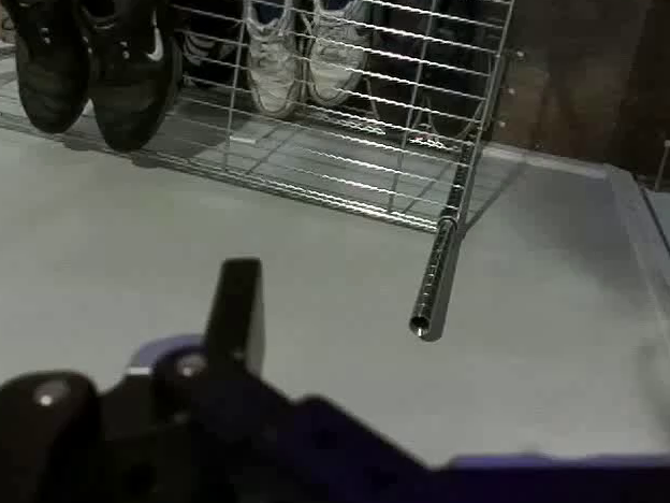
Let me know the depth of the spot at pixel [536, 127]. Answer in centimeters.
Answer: It's roughly 160.9 centimeters from the lens.
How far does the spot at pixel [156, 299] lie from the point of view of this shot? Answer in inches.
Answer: It's 32.6 inches away.
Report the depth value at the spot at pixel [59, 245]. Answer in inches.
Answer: About 35.8 inches.
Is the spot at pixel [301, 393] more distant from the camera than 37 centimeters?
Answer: yes
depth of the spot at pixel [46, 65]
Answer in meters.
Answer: Roughly 1.034 meters from the viewpoint.
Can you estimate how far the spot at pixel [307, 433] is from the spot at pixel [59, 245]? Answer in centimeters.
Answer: About 87.5 centimeters, straight-line.
